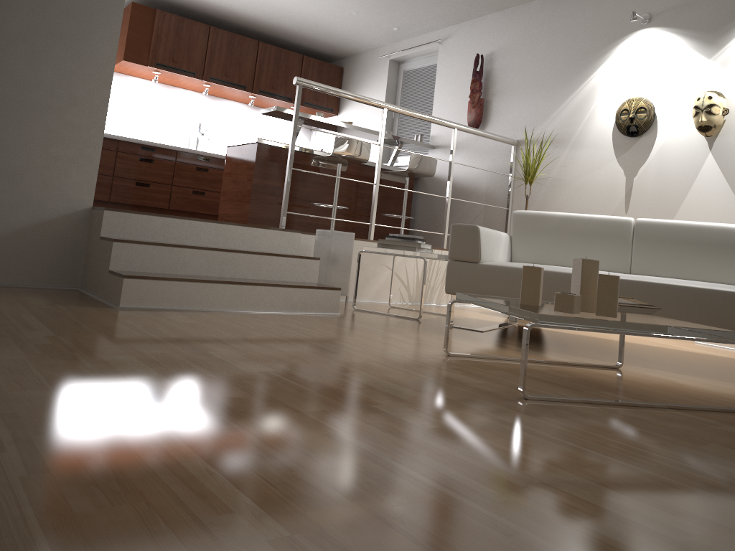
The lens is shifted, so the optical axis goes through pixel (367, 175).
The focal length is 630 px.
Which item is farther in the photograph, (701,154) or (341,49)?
(341,49)

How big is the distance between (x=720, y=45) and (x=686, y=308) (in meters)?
2.32

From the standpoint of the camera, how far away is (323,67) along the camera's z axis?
7.97 m

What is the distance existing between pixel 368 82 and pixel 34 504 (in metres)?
7.03

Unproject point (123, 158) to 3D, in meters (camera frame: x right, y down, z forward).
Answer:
(-2.51, -0.17, 6.46)

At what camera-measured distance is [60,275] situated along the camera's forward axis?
3.36 meters

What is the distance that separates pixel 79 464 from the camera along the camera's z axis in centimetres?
100

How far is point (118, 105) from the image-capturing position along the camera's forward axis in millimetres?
7057

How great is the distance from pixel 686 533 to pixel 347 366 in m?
1.20

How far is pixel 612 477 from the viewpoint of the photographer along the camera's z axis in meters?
1.22

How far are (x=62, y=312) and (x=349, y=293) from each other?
227cm

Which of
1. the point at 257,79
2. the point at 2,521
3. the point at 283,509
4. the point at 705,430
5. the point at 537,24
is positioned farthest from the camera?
the point at 257,79

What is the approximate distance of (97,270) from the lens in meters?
3.19

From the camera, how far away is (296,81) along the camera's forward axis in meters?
4.30

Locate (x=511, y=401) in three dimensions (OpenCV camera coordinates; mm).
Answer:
(411, 646, 1793)

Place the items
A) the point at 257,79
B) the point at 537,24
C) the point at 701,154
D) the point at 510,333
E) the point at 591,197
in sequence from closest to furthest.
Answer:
the point at 510,333 < the point at 701,154 < the point at 591,197 < the point at 537,24 < the point at 257,79

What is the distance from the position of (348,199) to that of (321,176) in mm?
381

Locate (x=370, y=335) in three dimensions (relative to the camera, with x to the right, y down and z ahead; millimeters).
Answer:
(11, 725, 2841)

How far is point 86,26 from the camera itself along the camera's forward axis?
11.4ft

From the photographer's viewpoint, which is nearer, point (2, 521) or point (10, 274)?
point (2, 521)

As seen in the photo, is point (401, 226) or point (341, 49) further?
point (341, 49)

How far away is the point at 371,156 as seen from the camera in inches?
291

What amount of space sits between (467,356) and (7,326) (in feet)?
5.47
